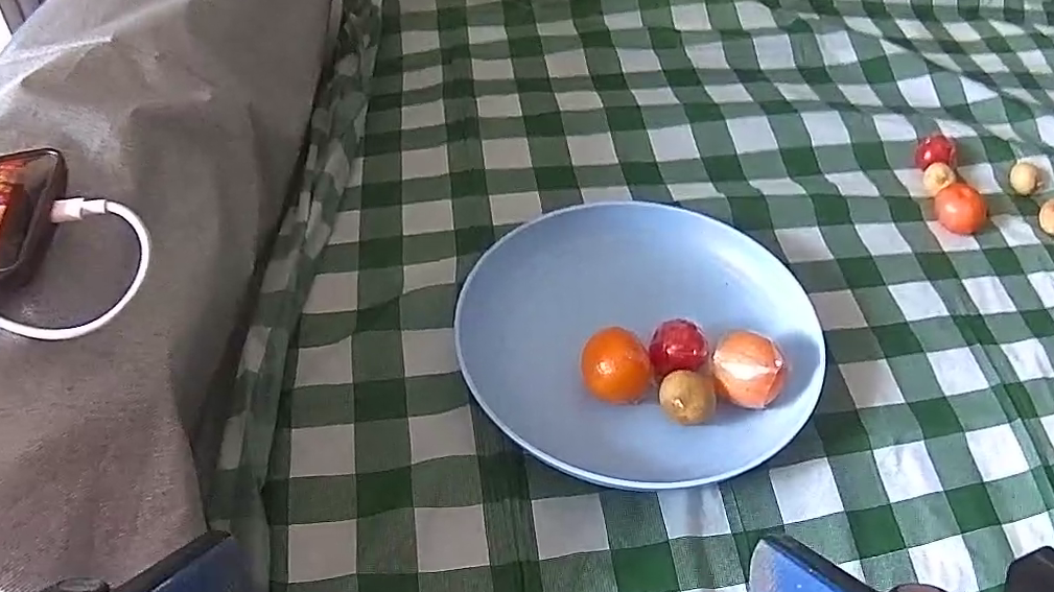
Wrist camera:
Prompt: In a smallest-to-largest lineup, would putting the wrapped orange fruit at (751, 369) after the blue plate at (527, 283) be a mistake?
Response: Yes

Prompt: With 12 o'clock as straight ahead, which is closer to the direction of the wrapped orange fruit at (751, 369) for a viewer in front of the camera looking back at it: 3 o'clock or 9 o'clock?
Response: 9 o'clock

